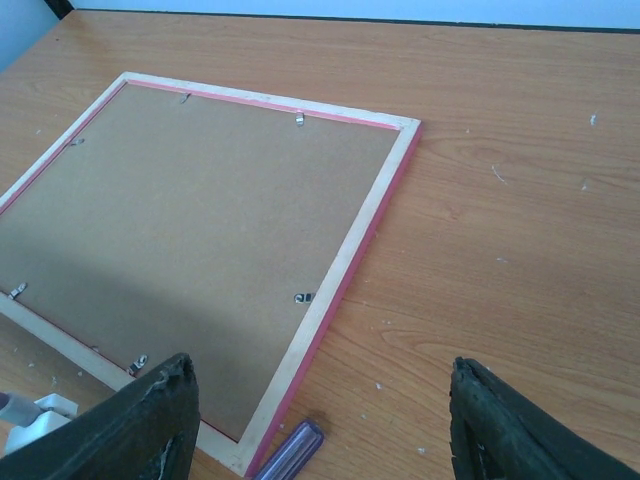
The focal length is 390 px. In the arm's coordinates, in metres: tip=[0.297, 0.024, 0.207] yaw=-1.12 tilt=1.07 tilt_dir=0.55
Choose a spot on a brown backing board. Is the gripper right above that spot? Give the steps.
Brown backing board: pixel (172, 234)
Going straight down, the gripper lands at: (384, 447)
Gap right in the image ~ -0.191 m
Gap up in the image ~ 0.190 m
Image right, in the arm's axes = (cos(yaw), sin(yaw)) = (cos(-1.12), sin(-1.12)) = (0.436, -0.900)
Image up, in the arm's axes = (-sin(yaw), cos(yaw)) = (0.900, 0.436)
Move = gap right * image right + gap up * image up = -0.191 * (0.436, -0.900) + 0.190 * (0.900, 0.436) = (0.088, 0.255) m
Goal = tip + move = (0.297, 0.024) + (0.088, 0.255) = (0.385, 0.279) m
Length of the move = sqrt(0.088**2 + 0.255**2) = 0.270 m
Lined up (within 0.02 m)? 0.270 >= 0.02, so no
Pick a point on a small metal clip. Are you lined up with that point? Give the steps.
Small metal clip: pixel (21, 289)
Going straight down, the gripper lands at: (384, 447)
Gap right in the image ~ -0.351 m
Gap up in the image ~ 0.147 m
Image right, in the arm's axes = (cos(yaw), sin(yaw)) = (cos(-1.12), sin(-1.12)) = (0.436, -0.900)
Image up, in the arm's axes = (-sin(yaw), cos(yaw)) = (0.900, 0.436)
Move = gap right * image right + gap up * image up = -0.351 * (0.436, -0.900) + 0.147 * (0.900, 0.436) = (-0.021, 0.380) m
Goal = tip + move = (0.297, 0.024) + (-0.021, 0.380) = (0.276, 0.404) m
Length of the move = sqrt((-0.021)**2 + 0.380**2) = 0.381 m
Lined up (within 0.02 m)? 0.381 >= 0.02, so no
